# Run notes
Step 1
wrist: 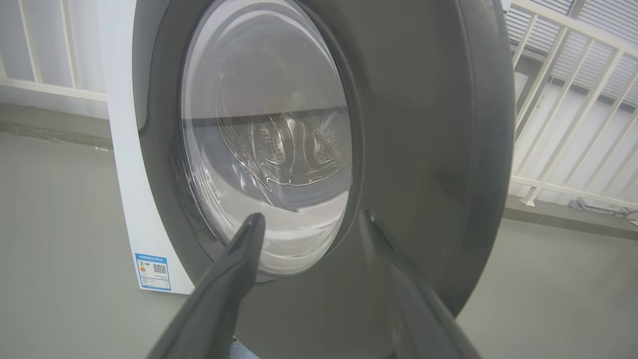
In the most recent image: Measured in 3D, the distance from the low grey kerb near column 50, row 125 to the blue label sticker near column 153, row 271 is one hundred twenty-four centimetres.
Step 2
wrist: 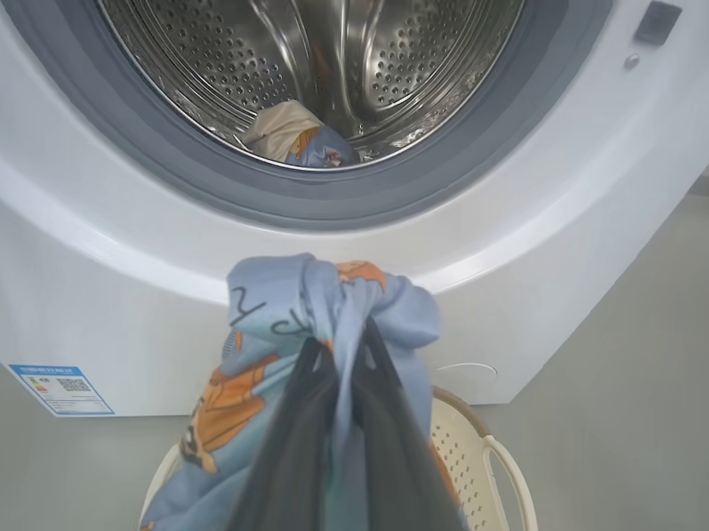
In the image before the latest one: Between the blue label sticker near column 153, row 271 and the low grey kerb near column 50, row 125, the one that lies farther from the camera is the low grey kerb.
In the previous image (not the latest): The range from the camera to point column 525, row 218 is one hundred forty-eight centimetres.
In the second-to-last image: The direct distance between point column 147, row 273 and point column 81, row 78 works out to one hundred twenty-three centimetres.
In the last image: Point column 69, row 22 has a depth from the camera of nineteen centimetres.
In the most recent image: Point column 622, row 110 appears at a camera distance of twenty-five centimetres.
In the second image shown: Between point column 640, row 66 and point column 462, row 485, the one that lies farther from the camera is point column 462, row 485.
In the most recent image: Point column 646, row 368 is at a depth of sixty-one centimetres.
